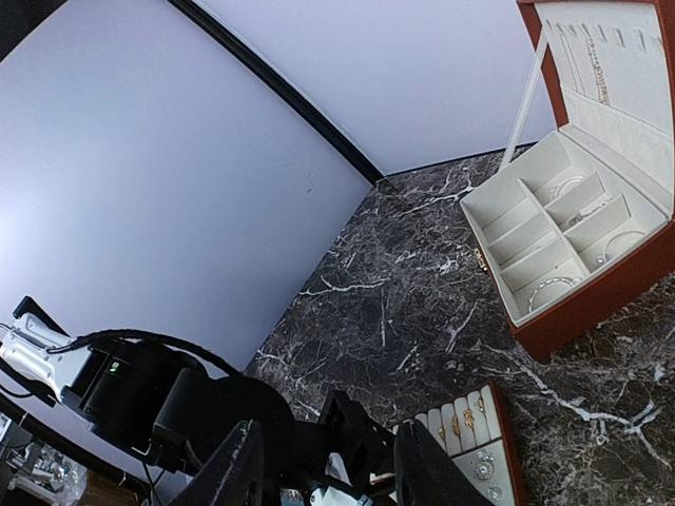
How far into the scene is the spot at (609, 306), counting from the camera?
I'd estimate 25.0 cm.

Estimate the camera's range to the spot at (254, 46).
76.3 cm, roughly.

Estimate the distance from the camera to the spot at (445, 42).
47.2 cm, roughly.

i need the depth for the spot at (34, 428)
Roughly 56.7 cm.

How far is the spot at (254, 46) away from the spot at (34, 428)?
approx 104.1 cm

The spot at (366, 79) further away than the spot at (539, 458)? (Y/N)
Y

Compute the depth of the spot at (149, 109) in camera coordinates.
Maybe 70.0 cm.

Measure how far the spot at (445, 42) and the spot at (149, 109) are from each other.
roughly 62.5 cm

